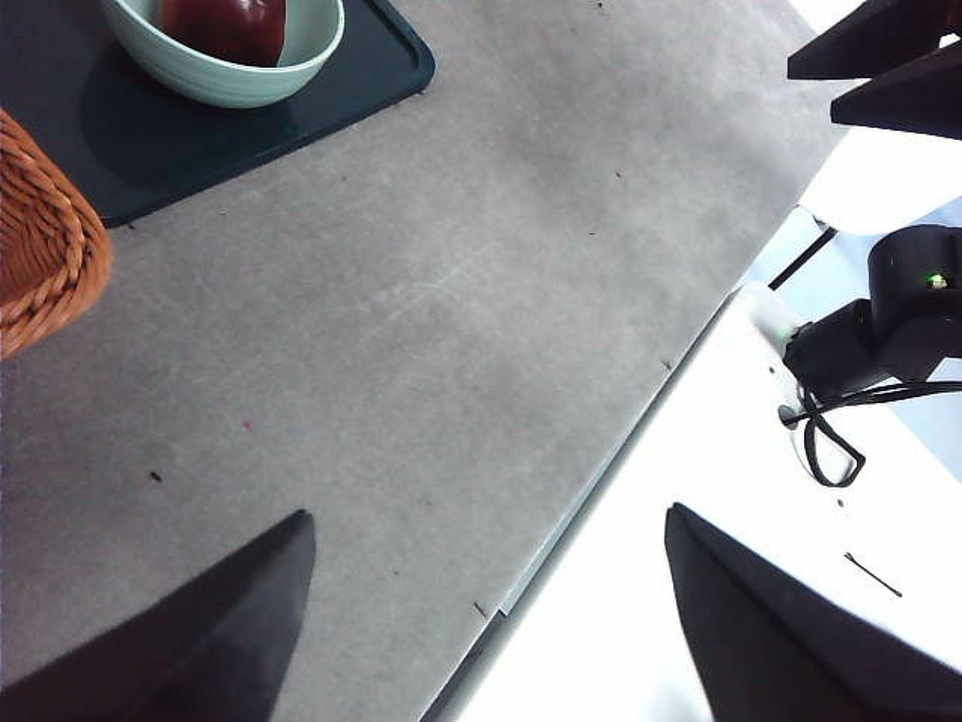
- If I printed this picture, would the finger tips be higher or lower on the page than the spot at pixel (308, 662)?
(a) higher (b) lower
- a
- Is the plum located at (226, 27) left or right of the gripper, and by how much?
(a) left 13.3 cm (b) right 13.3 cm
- a
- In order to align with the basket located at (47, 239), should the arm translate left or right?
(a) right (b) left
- b
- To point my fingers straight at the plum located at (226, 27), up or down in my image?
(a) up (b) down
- a
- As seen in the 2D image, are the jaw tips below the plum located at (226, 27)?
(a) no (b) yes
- b
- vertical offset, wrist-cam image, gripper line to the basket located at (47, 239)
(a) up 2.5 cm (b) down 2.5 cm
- a
